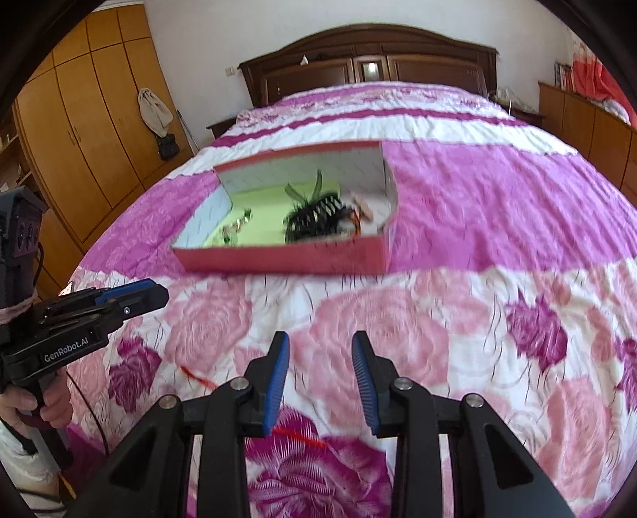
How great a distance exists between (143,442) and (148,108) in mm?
2517

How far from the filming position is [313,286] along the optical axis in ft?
0.78

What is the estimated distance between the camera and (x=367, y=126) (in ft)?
1.98

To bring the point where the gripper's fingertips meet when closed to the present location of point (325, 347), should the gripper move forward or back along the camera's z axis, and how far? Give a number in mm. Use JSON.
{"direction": "forward", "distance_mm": 61}

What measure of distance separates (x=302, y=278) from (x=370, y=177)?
0.590 feet

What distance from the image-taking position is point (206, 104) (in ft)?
5.62

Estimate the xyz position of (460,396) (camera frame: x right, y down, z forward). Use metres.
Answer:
(0.098, 0.083, 0.134)

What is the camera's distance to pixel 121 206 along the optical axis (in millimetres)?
1463

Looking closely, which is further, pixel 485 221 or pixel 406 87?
pixel 406 87

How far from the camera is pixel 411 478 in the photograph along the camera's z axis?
0.129 feet

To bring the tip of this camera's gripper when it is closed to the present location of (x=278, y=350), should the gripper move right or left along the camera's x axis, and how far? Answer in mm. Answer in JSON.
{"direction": "left", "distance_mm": 18}

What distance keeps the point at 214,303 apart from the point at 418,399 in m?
0.24

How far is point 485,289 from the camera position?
19.5cm

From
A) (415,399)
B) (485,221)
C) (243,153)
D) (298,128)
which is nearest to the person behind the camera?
(415,399)

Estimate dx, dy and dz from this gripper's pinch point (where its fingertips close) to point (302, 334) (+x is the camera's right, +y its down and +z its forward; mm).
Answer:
(-15, 12, 75)

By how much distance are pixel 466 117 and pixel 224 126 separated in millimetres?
1741

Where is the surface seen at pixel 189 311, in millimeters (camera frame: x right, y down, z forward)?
(-150, 40, 254)

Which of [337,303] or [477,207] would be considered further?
[477,207]

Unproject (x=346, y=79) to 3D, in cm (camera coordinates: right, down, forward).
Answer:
(20.0, -143.9, 134.2)

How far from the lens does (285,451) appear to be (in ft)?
0.44

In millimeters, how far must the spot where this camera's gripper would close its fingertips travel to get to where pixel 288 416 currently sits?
71

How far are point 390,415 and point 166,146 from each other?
2550 mm

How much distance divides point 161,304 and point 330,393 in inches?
5.62

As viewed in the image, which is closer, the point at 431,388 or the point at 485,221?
the point at 431,388

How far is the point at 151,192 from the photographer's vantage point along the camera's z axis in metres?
0.62

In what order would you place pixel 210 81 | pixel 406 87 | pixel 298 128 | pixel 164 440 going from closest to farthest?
pixel 164 440 → pixel 298 128 → pixel 406 87 → pixel 210 81

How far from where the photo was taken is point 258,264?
257 millimetres
